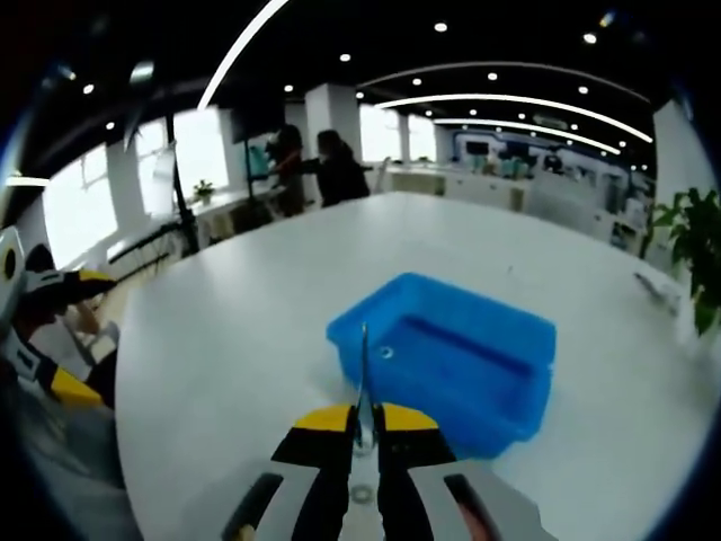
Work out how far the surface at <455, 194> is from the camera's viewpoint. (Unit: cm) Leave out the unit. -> 243.5
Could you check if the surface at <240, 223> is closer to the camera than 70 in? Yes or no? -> no
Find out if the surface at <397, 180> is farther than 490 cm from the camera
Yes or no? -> no
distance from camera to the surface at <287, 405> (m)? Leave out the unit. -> 0.182
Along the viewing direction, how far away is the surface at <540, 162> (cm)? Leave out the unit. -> 336.9
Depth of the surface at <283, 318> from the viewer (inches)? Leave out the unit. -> 11.5
